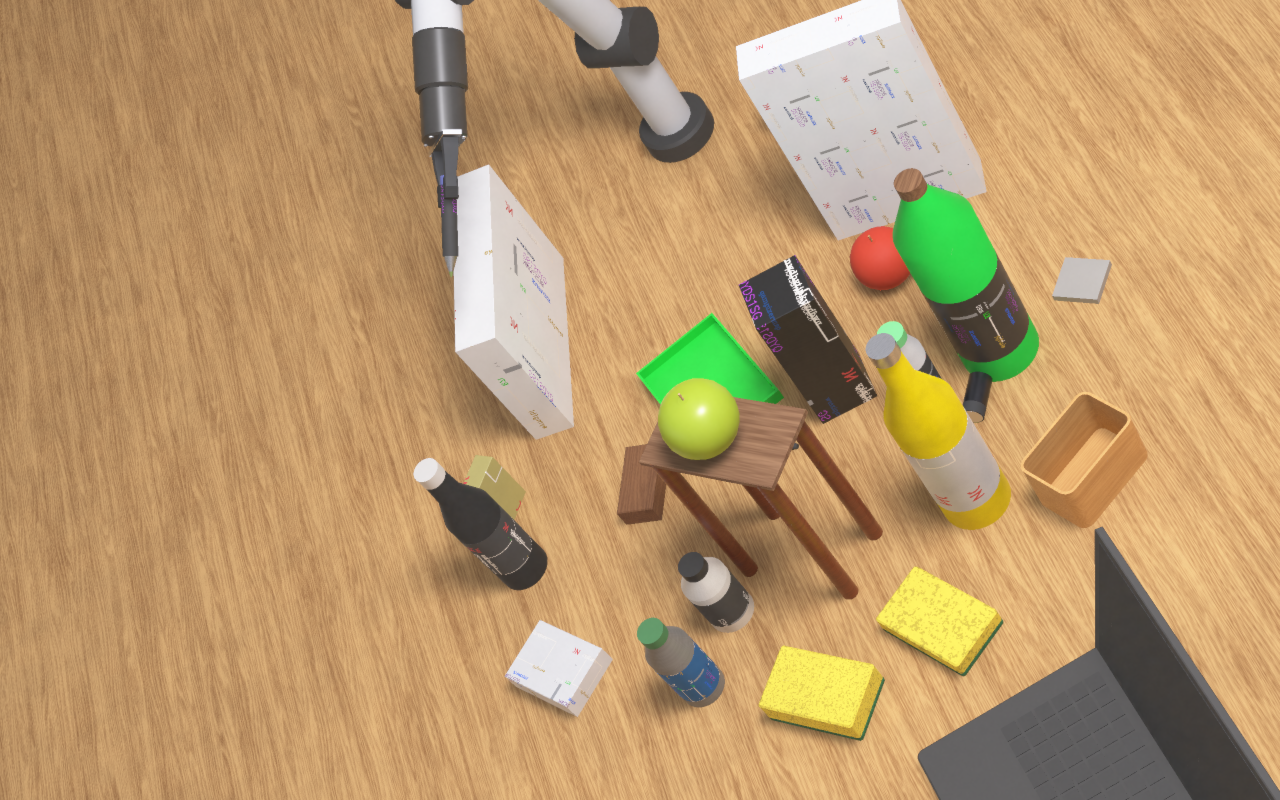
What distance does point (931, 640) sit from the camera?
2087 mm

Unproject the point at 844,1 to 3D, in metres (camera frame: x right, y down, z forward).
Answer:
(0.267, -0.520, 2.676)

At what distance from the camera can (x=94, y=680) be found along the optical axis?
261.5 cm

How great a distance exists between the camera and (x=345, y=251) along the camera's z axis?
9.333 ft

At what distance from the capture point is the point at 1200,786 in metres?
1.854

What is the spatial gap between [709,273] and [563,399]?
24.0 centimetres

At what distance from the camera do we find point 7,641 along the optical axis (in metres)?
2.724

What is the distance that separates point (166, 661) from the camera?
257.7 centimetres

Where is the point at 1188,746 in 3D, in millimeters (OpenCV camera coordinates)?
(493, 312, 1845)

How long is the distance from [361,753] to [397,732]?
5.0 centimetres

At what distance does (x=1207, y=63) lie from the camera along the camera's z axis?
2.360m

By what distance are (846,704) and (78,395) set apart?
1.360 metres

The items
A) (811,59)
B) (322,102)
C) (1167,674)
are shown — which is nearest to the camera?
(1167,674)

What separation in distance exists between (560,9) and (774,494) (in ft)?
2.345

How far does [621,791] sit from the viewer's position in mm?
2184

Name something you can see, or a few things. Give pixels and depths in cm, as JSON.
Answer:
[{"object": "sponge", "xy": [940, 620], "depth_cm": 209.5}]

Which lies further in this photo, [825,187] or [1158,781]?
[825,187]

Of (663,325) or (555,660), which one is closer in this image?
(555,660)
